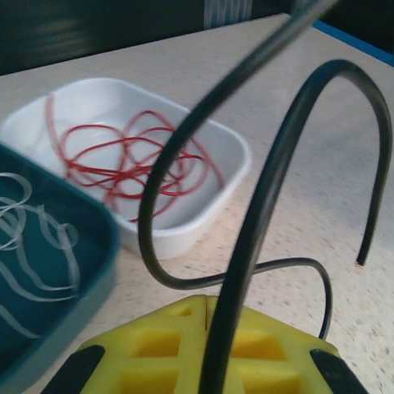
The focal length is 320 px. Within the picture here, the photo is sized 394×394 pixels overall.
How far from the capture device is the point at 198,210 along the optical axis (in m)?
0.347

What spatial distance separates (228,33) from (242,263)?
717mm

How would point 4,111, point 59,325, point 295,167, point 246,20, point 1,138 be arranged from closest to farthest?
point 59,325 → point 1,138 → point 295,167 → point 4,111 → point 246,20

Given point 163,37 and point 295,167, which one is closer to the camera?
point 295,167

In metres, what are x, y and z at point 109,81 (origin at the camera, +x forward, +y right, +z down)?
(0.399, -0.109, -0.144)

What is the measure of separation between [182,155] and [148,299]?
18.0cm

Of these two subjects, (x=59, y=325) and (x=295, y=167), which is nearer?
(x=59, y=325)

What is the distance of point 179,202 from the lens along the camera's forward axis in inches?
13.88

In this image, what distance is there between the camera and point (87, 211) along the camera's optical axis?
0.273 metres

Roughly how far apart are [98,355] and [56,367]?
0.735 feet

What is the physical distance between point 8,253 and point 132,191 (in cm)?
13.3

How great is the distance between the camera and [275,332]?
0.069m

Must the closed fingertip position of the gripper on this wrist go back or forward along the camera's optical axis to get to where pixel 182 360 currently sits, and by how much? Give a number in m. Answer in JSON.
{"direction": "back", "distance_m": 0.034}

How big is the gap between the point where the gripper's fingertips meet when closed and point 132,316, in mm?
200

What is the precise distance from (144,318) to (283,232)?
283mm

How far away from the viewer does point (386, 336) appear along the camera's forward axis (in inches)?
10.68

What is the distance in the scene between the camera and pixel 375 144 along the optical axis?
1.465ft

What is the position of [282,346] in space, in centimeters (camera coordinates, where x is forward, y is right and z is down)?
(6.5, 1.7, 3.1)

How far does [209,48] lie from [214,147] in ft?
1.117

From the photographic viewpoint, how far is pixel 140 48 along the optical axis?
60.2cm

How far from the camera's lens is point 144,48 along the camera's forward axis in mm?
600

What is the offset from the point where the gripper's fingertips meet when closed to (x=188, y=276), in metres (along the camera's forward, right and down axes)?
(0.207, -0.011, 0.041)

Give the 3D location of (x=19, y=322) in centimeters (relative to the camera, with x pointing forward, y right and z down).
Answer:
(25.8, -14.4, 10.2)

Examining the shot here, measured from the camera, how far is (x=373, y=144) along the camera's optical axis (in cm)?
44.8

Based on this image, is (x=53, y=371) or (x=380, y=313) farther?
(x=380, y=313)

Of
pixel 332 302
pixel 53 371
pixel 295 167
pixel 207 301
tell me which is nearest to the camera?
pixel 207 301

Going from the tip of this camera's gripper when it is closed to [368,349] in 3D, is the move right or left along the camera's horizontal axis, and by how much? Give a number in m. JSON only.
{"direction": "right", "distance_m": 0.141}
